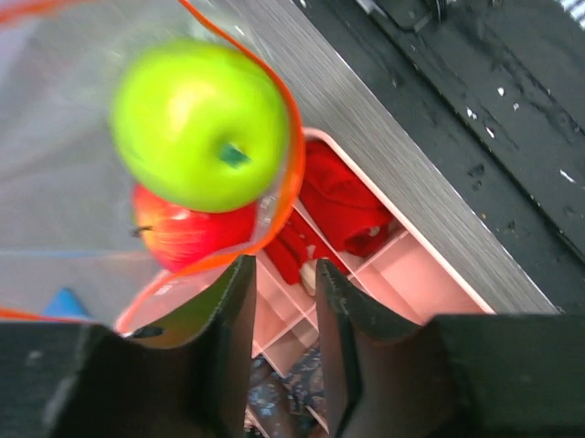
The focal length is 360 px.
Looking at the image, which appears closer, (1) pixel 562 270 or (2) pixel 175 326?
(2) pixel 175 326

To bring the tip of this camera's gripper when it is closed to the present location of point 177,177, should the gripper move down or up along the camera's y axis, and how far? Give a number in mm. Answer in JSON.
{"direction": "up", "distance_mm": 36}

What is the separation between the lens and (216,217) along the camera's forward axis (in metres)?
0.203

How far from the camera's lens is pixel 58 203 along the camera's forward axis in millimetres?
490

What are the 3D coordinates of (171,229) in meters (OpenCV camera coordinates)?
(-0.072, 0.005, 0.211)

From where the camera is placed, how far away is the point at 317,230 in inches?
12.00

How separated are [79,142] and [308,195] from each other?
340 mm

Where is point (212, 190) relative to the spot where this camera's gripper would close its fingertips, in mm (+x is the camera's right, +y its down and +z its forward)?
(-31, -31, 5)

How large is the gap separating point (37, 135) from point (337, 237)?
451 millimetres

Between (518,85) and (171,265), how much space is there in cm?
31.0

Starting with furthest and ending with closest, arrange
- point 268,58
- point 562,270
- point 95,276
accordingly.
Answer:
point 95,276 → point 268,58 → point 562,270

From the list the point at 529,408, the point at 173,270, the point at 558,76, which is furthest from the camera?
the point at 558,76

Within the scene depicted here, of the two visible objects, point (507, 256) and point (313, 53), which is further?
point (313, 53)

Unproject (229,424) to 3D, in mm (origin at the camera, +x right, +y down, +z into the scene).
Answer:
(-15, 48, 84)

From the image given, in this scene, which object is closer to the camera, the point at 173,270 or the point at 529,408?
the point at 529,408

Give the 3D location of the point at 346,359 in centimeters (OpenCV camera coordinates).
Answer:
(1.1, 2.8, 7.1)

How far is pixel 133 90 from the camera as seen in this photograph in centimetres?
14.4

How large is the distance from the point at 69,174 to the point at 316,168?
1.211 feet

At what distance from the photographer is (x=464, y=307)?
330mm

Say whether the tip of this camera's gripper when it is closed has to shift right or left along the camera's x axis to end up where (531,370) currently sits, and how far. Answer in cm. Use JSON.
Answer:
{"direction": "right", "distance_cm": 2.5}

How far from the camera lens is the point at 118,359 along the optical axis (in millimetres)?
37

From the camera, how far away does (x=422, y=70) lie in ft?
1.056

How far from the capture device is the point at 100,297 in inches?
19.15

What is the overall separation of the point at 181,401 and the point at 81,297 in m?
0.527

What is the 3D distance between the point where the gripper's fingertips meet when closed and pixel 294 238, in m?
0.159

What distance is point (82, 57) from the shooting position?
445 millimetres

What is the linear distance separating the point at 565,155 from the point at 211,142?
299 mm
